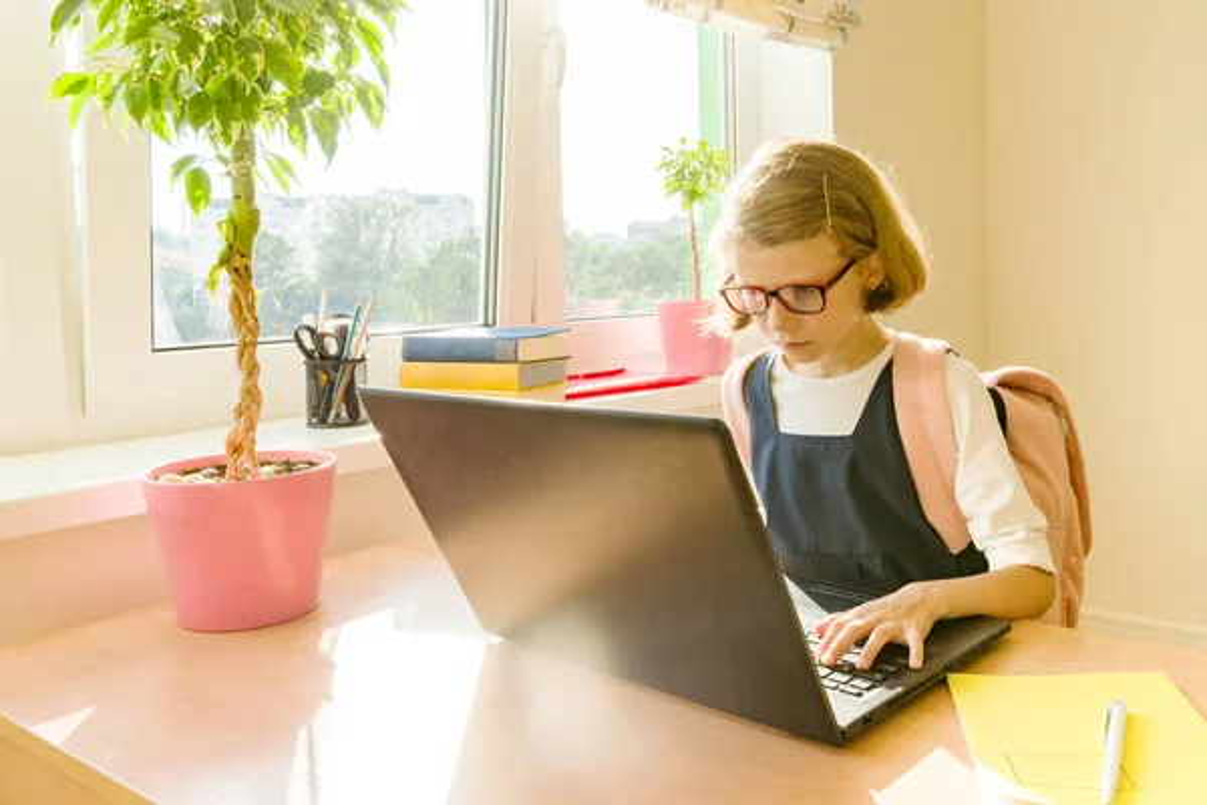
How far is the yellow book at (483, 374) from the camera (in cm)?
162.1
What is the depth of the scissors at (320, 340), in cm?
151.1
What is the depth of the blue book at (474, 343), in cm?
162.9
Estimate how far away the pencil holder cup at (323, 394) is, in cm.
150.5
